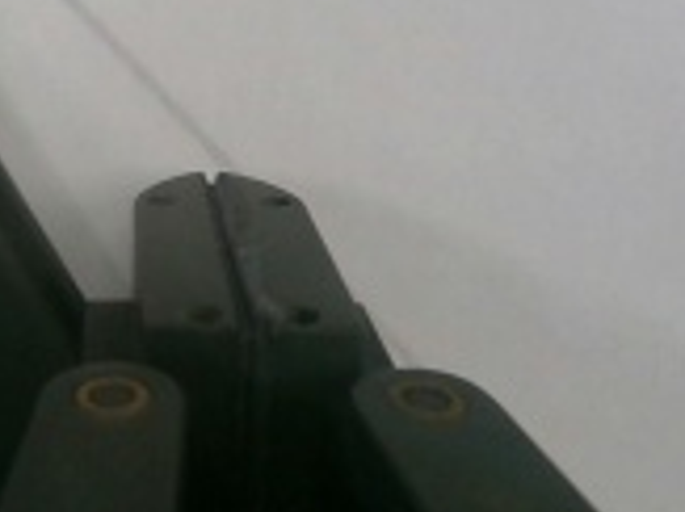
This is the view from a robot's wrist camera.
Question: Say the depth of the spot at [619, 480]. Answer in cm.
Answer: 11.7

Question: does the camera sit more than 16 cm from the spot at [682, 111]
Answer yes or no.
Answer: no

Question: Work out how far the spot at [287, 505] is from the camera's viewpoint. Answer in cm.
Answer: 7.7

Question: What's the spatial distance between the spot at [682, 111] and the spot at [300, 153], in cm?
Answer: 4.7

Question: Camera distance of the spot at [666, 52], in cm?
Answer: 12.3

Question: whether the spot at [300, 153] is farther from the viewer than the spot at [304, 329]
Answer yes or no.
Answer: yes

